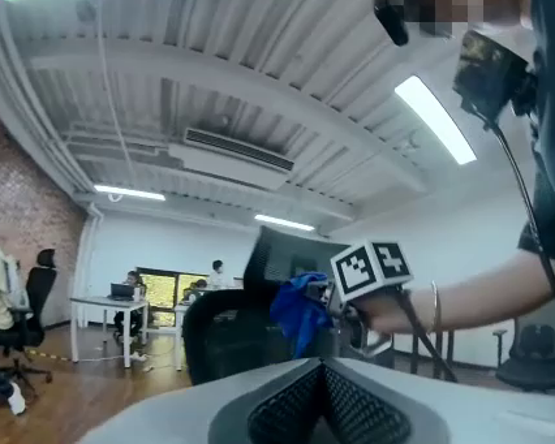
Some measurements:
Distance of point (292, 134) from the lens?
Looks like 2569 mm.
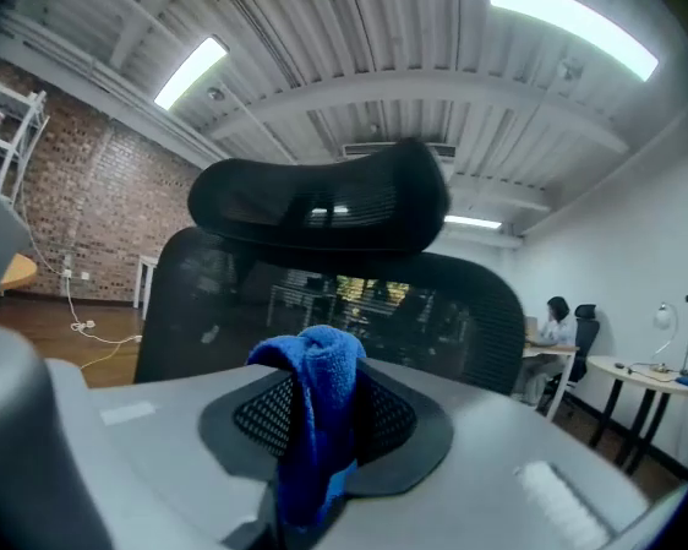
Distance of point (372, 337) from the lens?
Looks like 174 mm.
